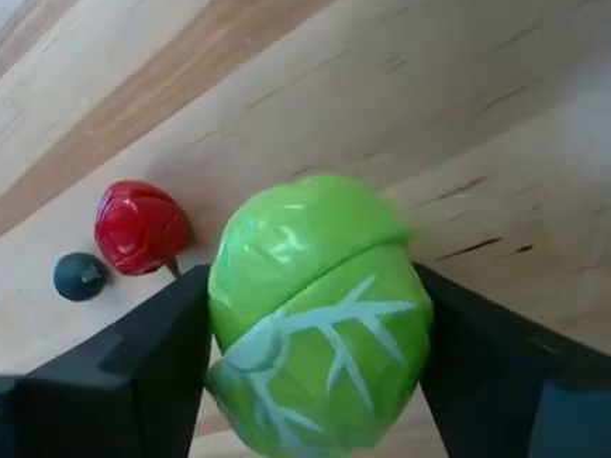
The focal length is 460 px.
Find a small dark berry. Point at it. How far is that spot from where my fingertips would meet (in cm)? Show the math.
Where the fingertips would meet: pixel (312, 284), depth ~ 10.9 cm
Small dark berry: pixel (79, 276), depth ~ 13.8 cm
Forward = object depth - fingertip depth = 13.8 - 10.9 = 2.9 cm
Right of the fingertips ~ -6.8 cm
Down from the fingertips ~ 0.3 cm
Total distance = sqrt(forward**2 + right**2 + down**2) = sqrt(2.9**2 + (-6.8)**2 + 0.3**2) = 7.4 cm
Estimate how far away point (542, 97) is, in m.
0.090
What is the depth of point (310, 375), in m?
0.077
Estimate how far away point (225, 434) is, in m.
0.138
